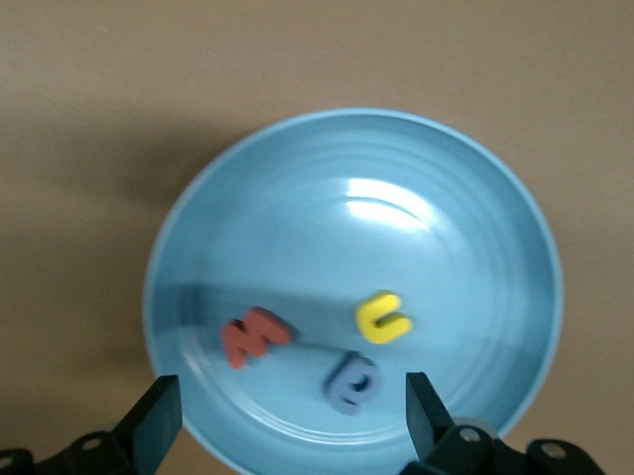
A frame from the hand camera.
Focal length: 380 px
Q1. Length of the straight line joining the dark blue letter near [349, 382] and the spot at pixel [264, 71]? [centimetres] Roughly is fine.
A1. 16 centimetres

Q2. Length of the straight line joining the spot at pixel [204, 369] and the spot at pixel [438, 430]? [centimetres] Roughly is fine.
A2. 13 centimetres

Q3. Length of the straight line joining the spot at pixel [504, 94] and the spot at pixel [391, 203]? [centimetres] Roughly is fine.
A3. 8 centimetres

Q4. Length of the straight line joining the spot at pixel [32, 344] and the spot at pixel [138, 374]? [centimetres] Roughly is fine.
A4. 6 centimetres

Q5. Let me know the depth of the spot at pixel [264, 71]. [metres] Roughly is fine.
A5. 0.18 metres

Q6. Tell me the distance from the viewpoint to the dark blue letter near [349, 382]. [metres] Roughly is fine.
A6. 0.21 metres

